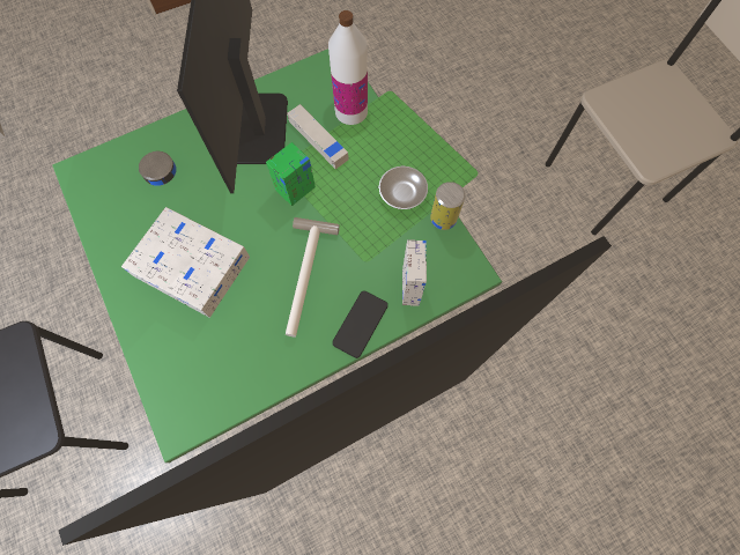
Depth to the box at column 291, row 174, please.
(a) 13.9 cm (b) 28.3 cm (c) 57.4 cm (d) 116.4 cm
d

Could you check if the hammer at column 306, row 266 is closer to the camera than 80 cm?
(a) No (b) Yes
a

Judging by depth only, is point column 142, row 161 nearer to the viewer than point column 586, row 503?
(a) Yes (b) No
a

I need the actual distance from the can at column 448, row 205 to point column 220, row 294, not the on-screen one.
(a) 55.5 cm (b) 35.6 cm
a

